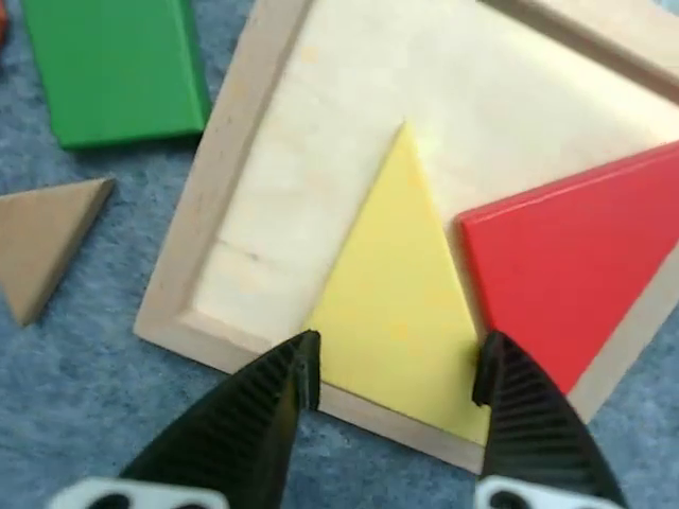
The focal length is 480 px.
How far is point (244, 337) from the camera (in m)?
0.128
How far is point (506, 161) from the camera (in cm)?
11.4
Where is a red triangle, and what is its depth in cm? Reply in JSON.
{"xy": [574, 276], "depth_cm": 11.5}
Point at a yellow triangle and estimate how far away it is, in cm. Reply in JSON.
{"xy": [398, 306], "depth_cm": 12.1}
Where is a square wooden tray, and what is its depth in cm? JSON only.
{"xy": [218, 170], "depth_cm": 11.0}
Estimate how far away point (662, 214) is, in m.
0.111
